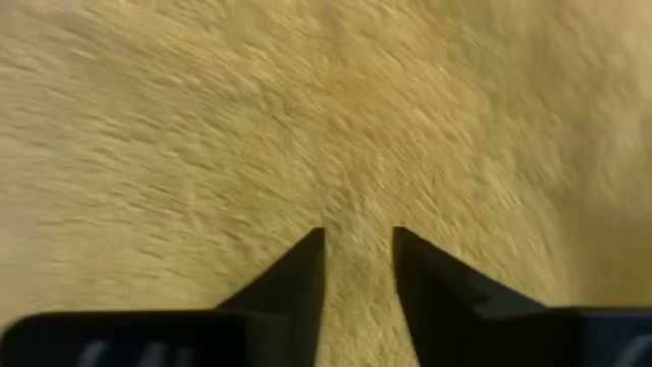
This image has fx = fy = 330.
From where the camera sits, does the point at 303,167 lie nearer than the point at 491,282? Write 1 for yes and 0 for no.
0
I want to know how far the point at 633,84 is from the camera. Answer in a sentence.
Relative to the camera, the point at 633,84 sits at a depth of 0.129 m.
Looking at this photo, what's the depth of the point at 618,148? Answer in a sentence.
The point at 618,148 sits 0.131 m from the camera.
Say which is nearer to the lens: the point at 409,232 or the point at 597,91. Answer in a sentence.
In this photo, of the point at 409,232 and the point at 597,91, the one closer to the camera is the point at 409,232.
How far away does the point at 197,248 sit from the point where this was shot? Answer in a sentence.
The distance between the lens and the point at 197,248 is 0.119 m.
